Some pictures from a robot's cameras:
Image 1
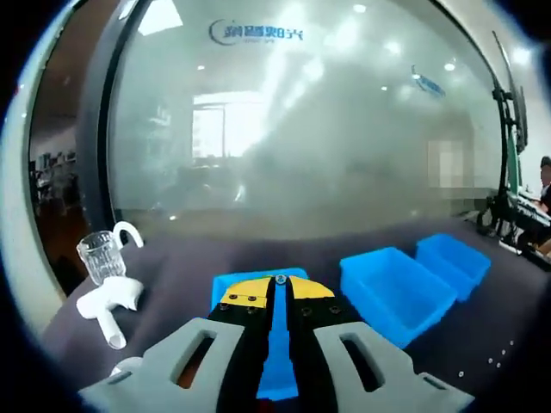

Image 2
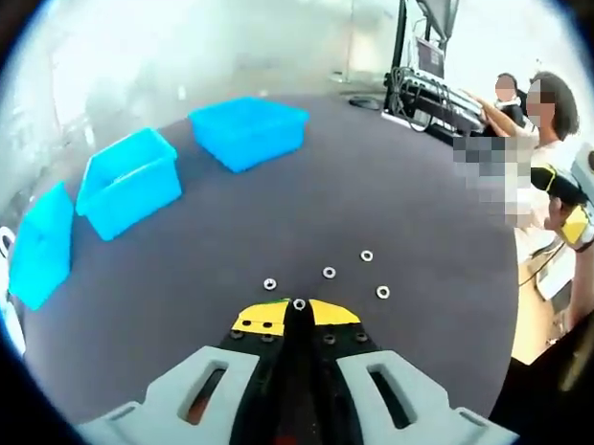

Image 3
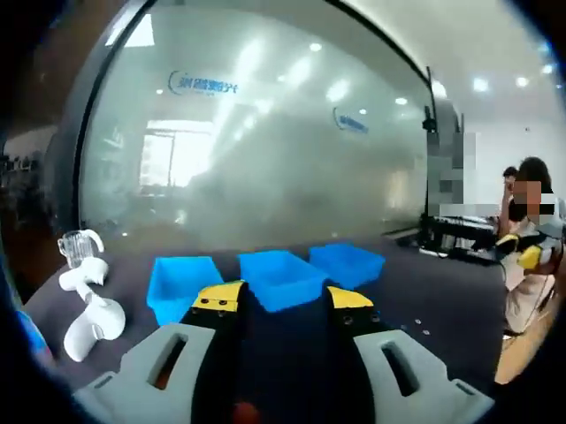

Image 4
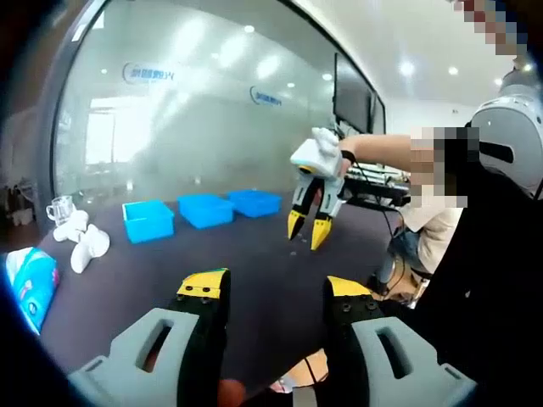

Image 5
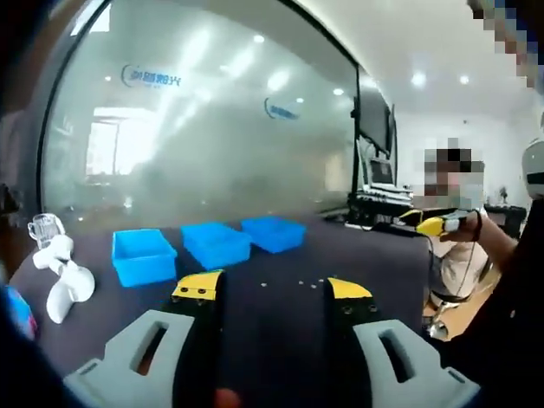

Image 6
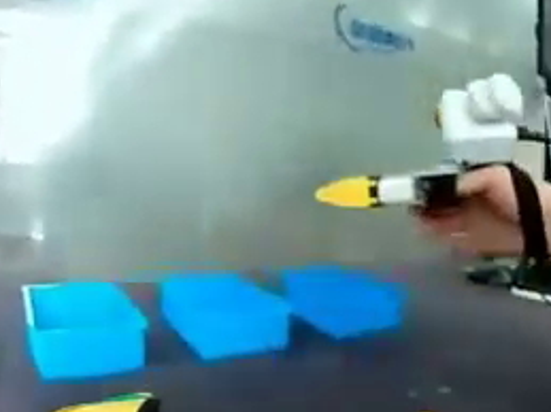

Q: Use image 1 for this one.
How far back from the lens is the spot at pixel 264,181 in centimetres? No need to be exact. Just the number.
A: 41
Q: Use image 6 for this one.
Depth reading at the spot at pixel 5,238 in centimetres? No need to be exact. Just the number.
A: 65
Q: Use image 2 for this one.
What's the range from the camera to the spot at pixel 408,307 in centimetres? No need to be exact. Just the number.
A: 12
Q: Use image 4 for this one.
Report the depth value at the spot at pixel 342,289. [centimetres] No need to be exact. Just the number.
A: 8
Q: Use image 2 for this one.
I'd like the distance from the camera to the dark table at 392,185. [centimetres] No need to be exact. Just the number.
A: 22
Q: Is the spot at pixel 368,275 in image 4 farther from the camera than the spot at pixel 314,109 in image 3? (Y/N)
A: N.
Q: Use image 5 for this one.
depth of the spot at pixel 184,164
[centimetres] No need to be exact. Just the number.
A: 59
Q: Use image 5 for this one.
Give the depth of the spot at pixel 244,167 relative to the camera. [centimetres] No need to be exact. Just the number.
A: 77
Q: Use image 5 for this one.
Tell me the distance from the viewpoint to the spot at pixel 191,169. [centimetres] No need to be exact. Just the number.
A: 61
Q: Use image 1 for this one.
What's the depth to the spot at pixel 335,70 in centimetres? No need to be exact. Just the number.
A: 36
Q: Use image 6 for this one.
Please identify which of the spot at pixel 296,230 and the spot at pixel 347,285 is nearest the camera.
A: spot at pixel 347,285
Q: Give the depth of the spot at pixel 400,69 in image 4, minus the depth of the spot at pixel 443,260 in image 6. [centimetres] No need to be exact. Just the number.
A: 58
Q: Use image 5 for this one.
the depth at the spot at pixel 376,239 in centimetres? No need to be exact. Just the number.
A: 55
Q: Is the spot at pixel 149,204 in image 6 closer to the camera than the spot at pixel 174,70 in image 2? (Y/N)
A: N.
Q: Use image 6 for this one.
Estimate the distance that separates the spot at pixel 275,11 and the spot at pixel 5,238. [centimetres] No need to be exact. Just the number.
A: 66
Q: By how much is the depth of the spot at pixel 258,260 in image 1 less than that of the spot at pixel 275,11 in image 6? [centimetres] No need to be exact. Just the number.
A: 50
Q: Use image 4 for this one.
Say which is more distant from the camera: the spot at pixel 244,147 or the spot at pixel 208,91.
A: spot at pixel 244,147
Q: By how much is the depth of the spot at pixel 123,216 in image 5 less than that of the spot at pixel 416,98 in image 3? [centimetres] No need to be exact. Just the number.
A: 68
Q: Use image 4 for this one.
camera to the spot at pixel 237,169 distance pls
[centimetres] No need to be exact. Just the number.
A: 88
